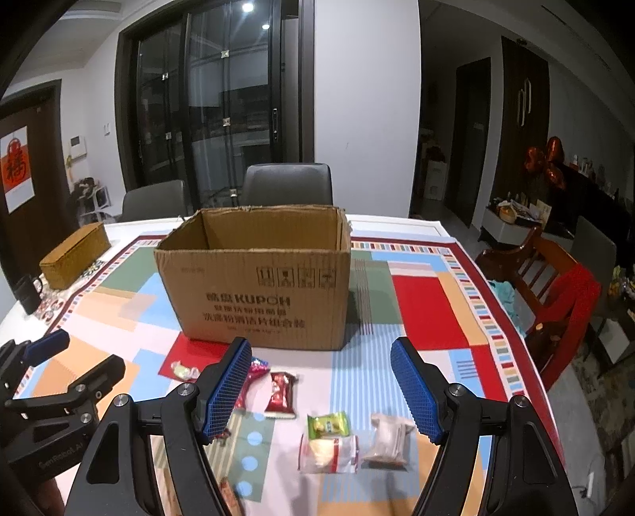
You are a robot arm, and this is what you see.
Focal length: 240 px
i need the depth for the point at x=195, y=149
1.38 m.

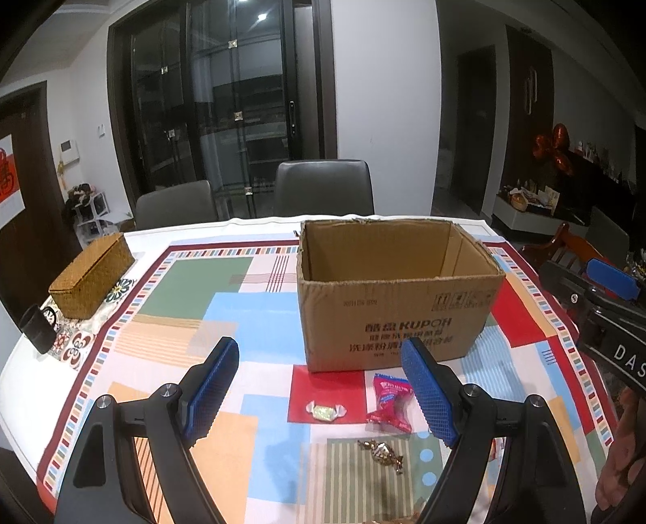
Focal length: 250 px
i need the depth for the point at x=151, y=173
1.49 m.

